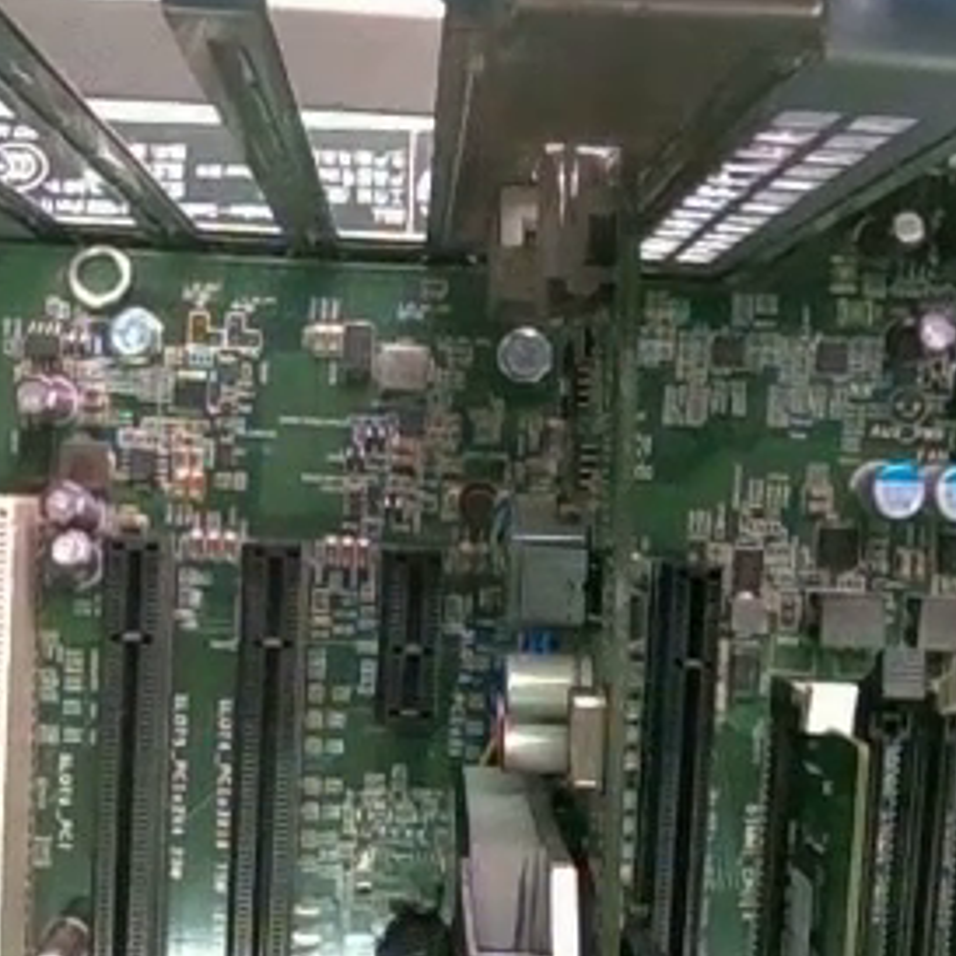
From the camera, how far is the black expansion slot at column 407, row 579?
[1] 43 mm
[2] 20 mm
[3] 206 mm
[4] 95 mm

3

